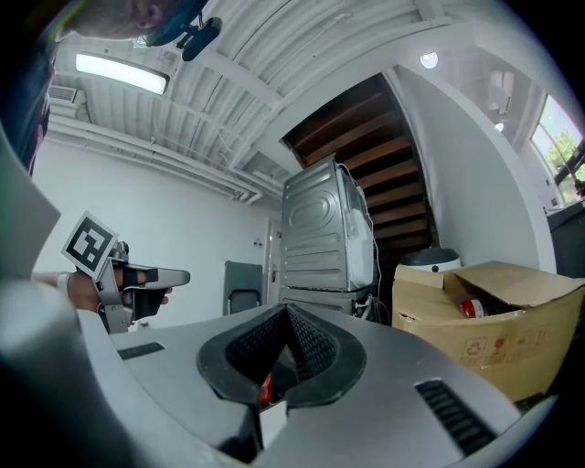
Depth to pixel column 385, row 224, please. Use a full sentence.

The range from the camera to pixel column 385, row 224 is 172 cm.

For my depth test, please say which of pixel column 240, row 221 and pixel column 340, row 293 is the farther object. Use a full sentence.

Of pixel column 240, row 221 and pixel column 340, row 293, the more remote from the camera is pixel column 240, row 221.

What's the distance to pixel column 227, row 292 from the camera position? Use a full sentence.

The estimated depth of pixel column 227, row 292 from the camera is 170 cm.

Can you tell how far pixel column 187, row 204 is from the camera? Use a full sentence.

From where the picture was taken, pixel column 187, row 204 is about 169 cm away.

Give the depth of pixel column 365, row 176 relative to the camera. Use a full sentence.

Pixel column 365, row 176 is at a depth of 146 cm.

